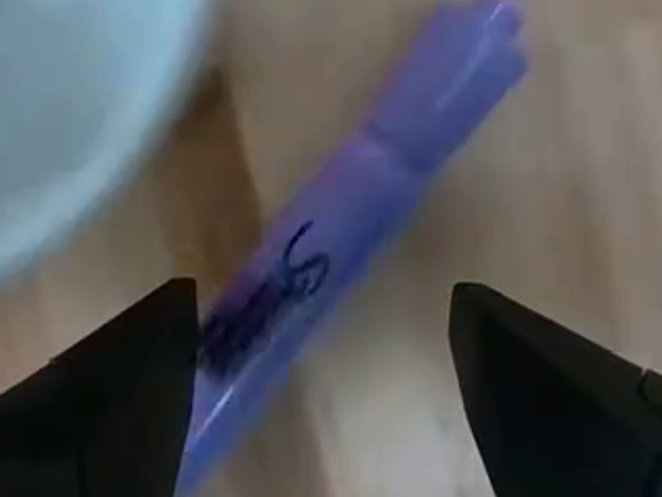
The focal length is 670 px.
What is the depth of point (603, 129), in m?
0.12
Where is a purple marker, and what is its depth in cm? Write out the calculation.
Position in the image: (458, 71)
Edge pixels: (286, 205), (364, 267)
Size in pixels = sqrt((364 - 286)^2 + (267 - 205)^2) = 100 px
Actual size: about 1.7 cm
Depth = focal length * actual size / size in pixels = 670 * 1.7 / 100 = 11.4 cm
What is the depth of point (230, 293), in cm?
11.7
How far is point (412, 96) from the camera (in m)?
0.11
